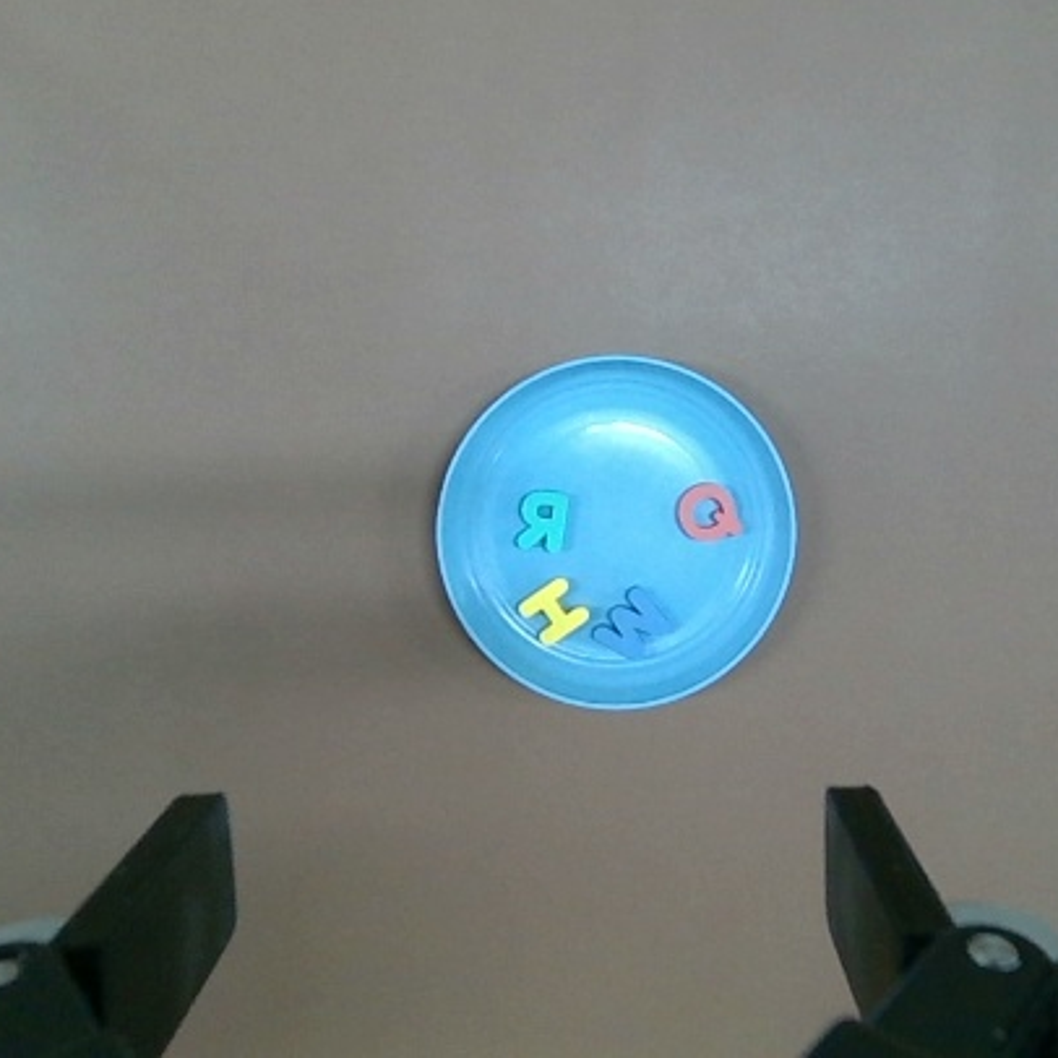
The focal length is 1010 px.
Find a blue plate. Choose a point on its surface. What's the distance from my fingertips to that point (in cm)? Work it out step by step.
Where the fingertips would meet: pixel (530, 804), depth ~ 16.4 cm
Blue plate: pixel (618, 499), depth ~ 57.1 cm
Ahead = object depth - fingertip depth = 57.1 - 16.4 = 40.7 cm
Right of the fingertips ~ 2.3 cm
Down from the fingertips ~ -2.5 cm
Total distance = sqrt(ahead**2 + right**2 + down**2) = sqrt(40.7**2 + 2.3**2 + (-2.5)**2) = 40.8 cm
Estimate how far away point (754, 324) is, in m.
0.566
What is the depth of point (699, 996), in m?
0.600
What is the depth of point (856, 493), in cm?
57.4
